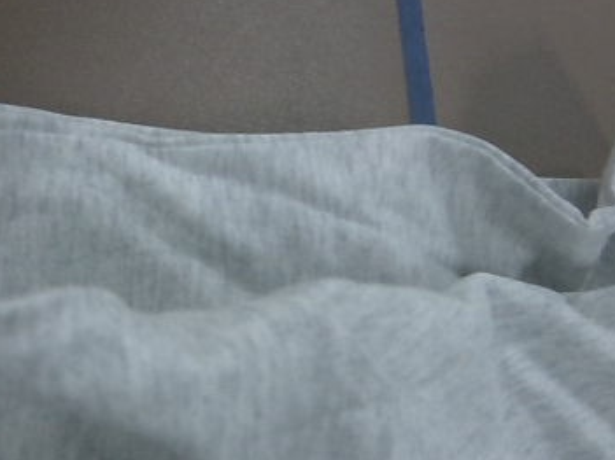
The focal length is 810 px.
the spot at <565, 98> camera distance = 11 inches
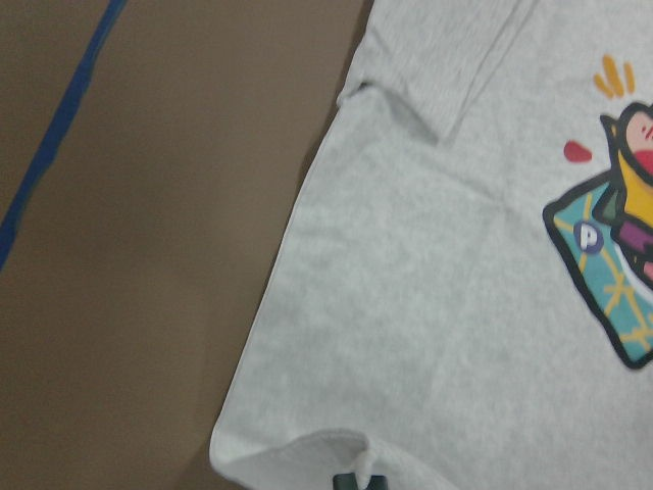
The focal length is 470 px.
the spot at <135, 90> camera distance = 12 inches
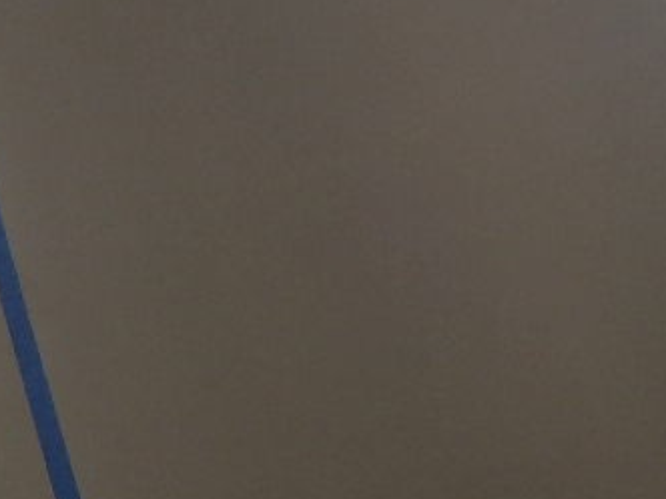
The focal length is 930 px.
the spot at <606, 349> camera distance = 16 inches
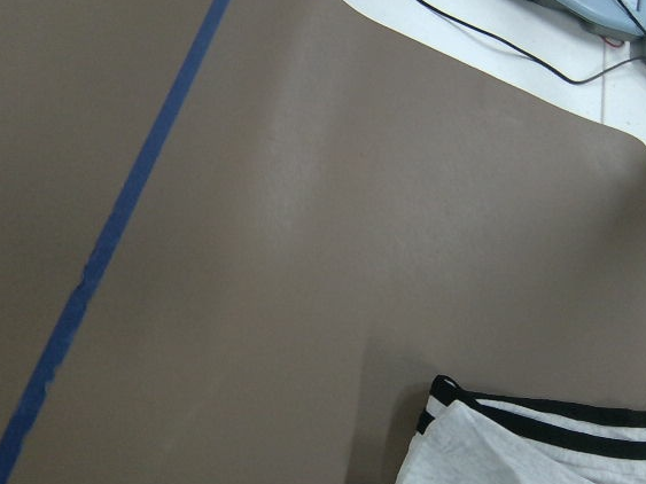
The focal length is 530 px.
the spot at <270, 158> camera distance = 13 inches
